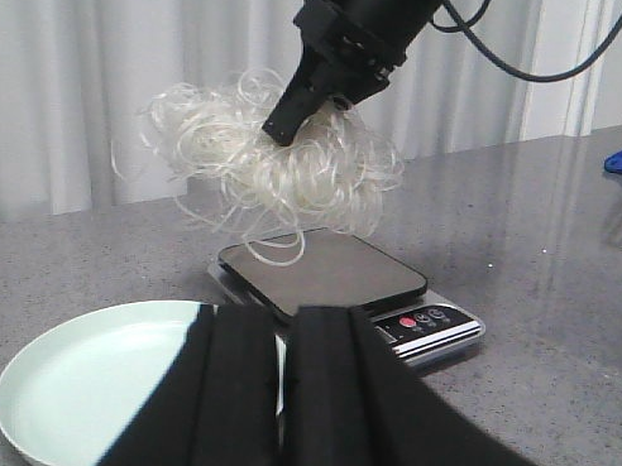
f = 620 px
quick check: point (127, 153) or point (44, 307) closer to cam?
Answer: Point (44, 307)
what depth is point (430, 368) at
Roughly is fine.
Answer: Approximately 45 centimeters
Say which is nearer to the lens: point (436, 275) or the scale at (323, 272).
Answer: The scale at (323, 272)
Depth-wise, which is further back, point (344, 116) or point (66, 137)?
Answer: Point (66, 137)
What's the camera depth reading for point (515, 423)? Roughly is fine.
Answer: Approximately 40 centimeters
How distant is point (344, 116) from the scale at (323, 272)? Roughly is fine.
Answer: Approximately 15 centimeters
